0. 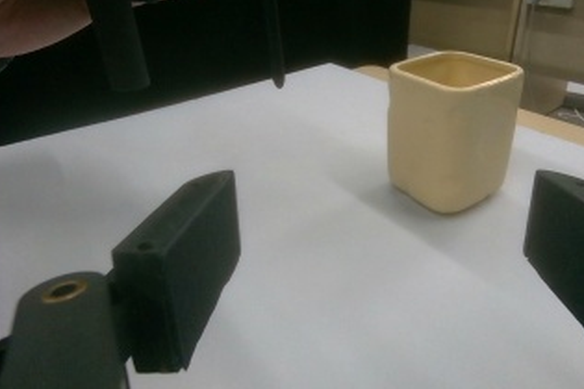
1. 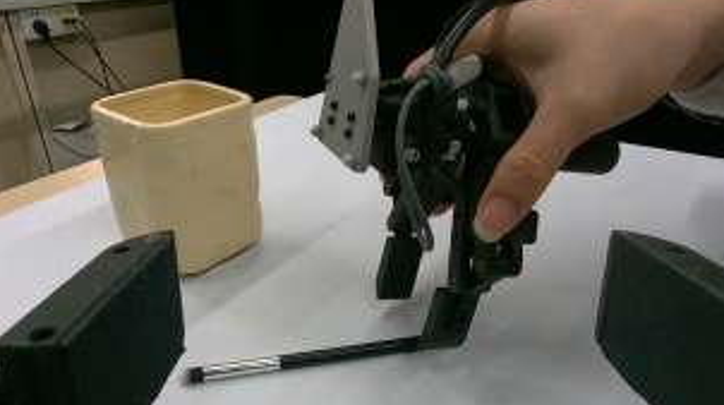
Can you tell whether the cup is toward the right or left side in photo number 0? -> right
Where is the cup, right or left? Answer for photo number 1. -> left
